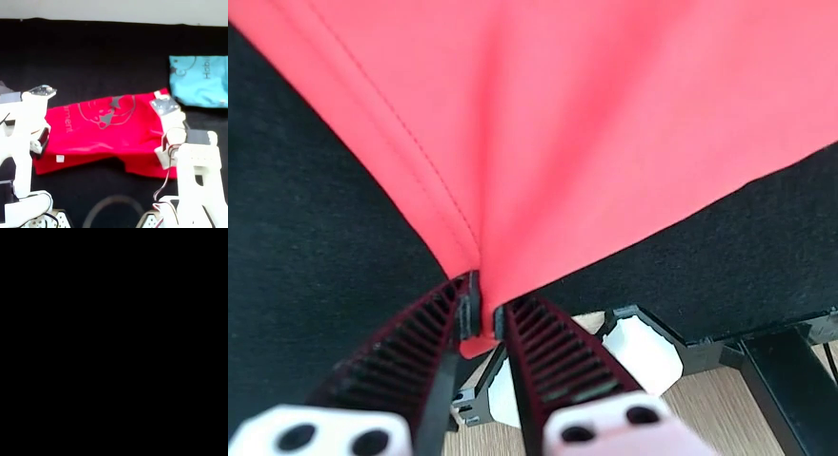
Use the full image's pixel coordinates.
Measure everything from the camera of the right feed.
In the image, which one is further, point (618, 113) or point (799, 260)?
point (799, 260)

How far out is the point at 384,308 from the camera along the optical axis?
7.41 inches

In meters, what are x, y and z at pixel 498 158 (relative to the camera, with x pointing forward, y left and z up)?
(0.132, 0.007, 0.019)

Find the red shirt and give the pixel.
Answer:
[609, 124]

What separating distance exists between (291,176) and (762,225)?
0.19 metres

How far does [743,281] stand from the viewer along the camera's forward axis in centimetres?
21.5

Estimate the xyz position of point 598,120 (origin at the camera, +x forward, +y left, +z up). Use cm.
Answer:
(13.5, -2.3, 3.1)

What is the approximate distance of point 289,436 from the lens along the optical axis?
7.1cm

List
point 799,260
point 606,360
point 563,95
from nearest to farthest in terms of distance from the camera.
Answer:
point 606,360
point 563,95
point 799,260

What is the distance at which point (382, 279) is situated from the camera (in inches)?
7.00

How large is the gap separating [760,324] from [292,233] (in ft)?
0.78

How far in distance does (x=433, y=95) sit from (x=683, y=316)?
0.18 meters

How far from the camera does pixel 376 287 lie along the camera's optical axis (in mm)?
181

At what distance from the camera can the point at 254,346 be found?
0.20 m

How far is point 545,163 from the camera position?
13.7 centimetres

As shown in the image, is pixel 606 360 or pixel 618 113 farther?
pixel 618 113

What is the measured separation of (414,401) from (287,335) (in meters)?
0.14

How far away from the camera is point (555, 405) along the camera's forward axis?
0.08 m
